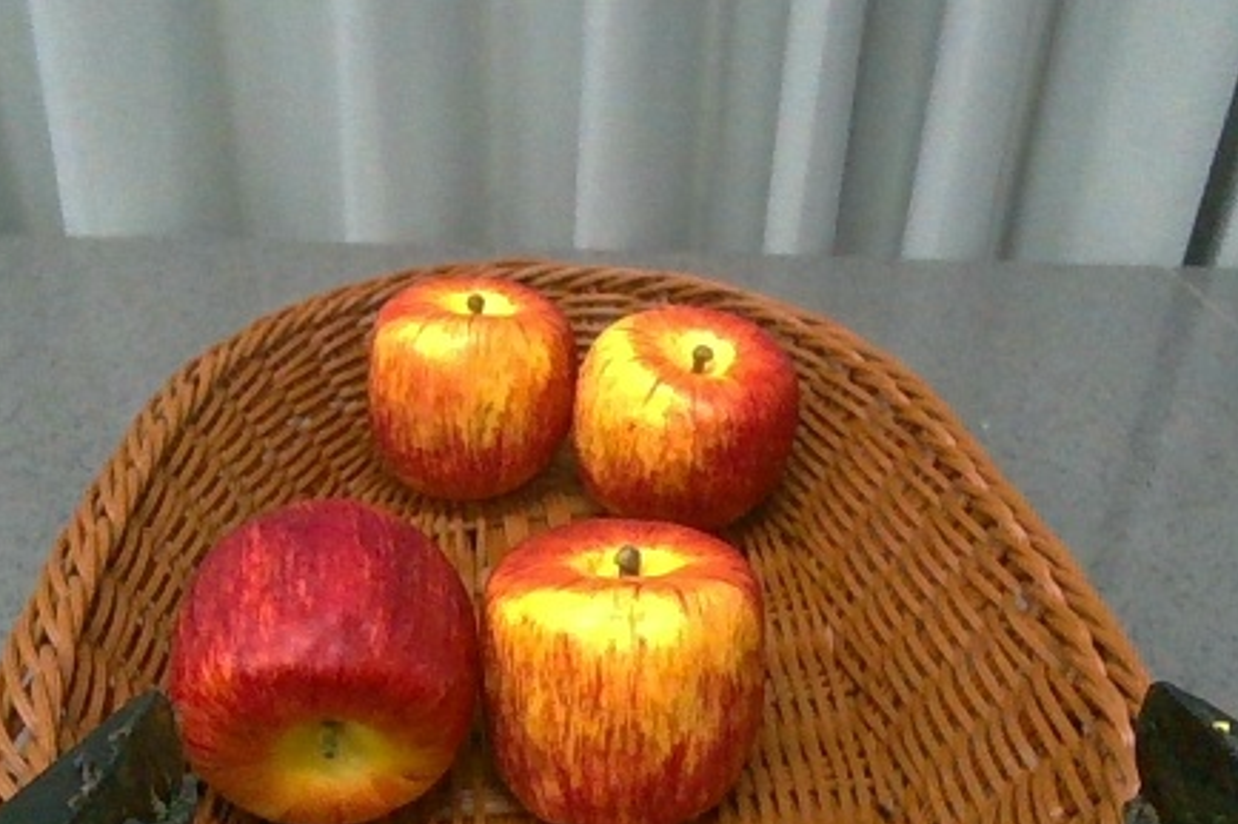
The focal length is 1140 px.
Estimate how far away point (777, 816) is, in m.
0.272
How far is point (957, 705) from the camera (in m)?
0.273
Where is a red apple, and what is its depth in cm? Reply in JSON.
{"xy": [469, 383], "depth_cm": 35.6}
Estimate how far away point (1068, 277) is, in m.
0.634
